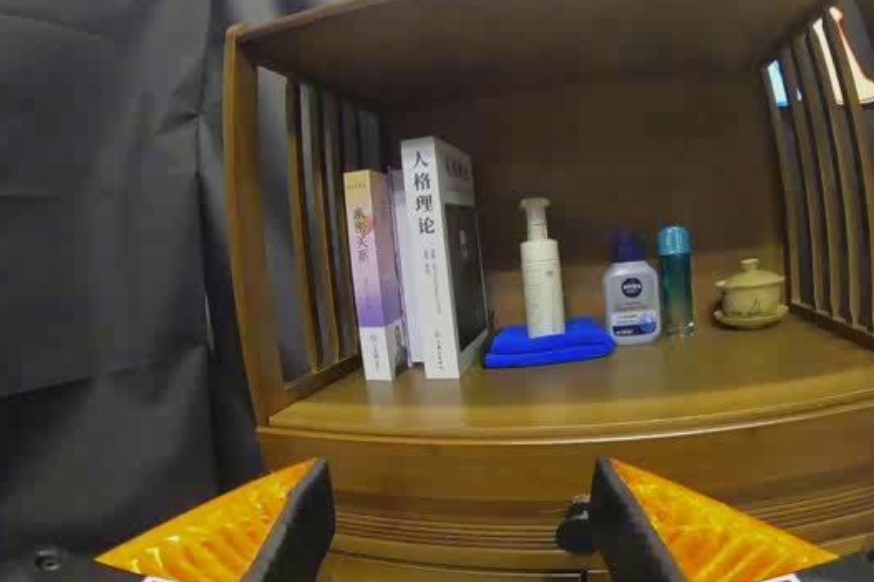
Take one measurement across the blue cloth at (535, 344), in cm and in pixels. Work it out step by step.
Physical size ≈ 12.7 cm
Opposite edges: (488, 350), (608, 335)
Size in pixels = sqrt((608 - 488)^2 + (350 - 335)^2) = 121 px
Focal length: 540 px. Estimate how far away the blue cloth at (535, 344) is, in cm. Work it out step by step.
Distance = focal length * physical size / size in pixels = 540 * 12.7 / 121 = 56.7 cm
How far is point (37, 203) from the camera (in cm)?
66.3
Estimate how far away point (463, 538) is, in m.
0.365
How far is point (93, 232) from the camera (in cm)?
74.9
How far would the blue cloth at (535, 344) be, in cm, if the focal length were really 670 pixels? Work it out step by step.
Distance = focal length * physical size / size in pixels = 670 * 12.7 / 121 = 70.3 cm
